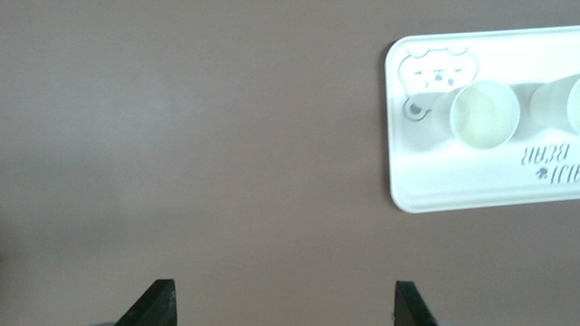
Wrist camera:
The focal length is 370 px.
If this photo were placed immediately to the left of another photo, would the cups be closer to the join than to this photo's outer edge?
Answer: yes
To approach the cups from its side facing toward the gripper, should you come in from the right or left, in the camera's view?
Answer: left
